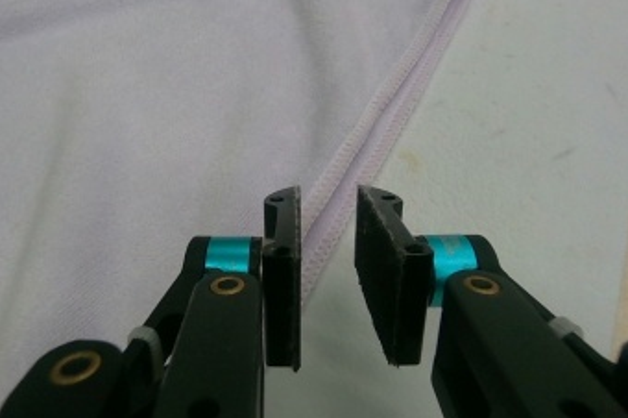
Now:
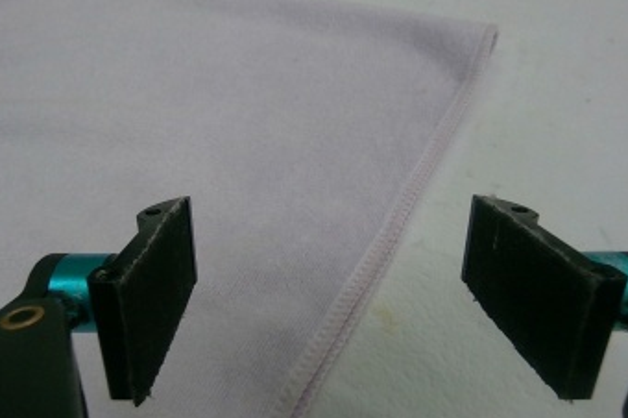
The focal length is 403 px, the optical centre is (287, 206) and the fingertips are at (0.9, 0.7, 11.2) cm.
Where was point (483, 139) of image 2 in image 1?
[495, 19]
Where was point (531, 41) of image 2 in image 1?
out of view
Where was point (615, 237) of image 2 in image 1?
[620, 92]
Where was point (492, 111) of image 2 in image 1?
out of view
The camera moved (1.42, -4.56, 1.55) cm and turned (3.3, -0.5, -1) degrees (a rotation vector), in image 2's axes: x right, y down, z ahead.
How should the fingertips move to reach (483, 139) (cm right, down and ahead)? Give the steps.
In image 1: (495, 19)
Lens distortion: small
With the camera's turn undone = (495, 19) rotated by (-3.3, 0.5, 1) degrees = (497, 49)
Parallax in y = 49 - 139 = -90 px
Pixels from centre = 49 - 206 = -157 px
Depth = (focal length × move down - pixels from centre × move ahead) / parallax = (403 × (-4.56) - (-157) × 1.55) / (-90) = (-1837.68 - (-243.35)) / (-90) = -1594.33 / (-90) = 17.7 cm
Right of the camera = (x - centre x) × depth / focal length = (483 - 287) × 17.7 / 403 = 8.6 cm
Down from the camera = (y - centre y) × depth / focal length = (139 - 206) × 17.7 / 403 = -2.9 cm
Offset = (right, down, depth) - fingertips = (8.6, -2.9, 17.7) - (0.9, 0.7, 11.2) = (7.7, -3.6, 6.5) cm
Between the fingers? no
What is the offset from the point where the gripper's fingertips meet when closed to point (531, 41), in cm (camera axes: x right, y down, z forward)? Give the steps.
In image 1: out of view, so can't triangulate
Depth by eye ≈ 21.8 cm
Right of the camera = (x - centre x) × depth / focal length = (531 - 287) × 21.8 / 403 = 13.2 cm
Down from the camera = (y - centre y) × depth / focal length = (41 - 206) × 21.8 / 403 = -8.9 cm
Offset = (right, down, depth) - fingertips = (13.2, -8.9, 21.8) - (0.9, 0.7, 11.2) = (12.3, -9.6, 10.6) cm
Between the fingers? no
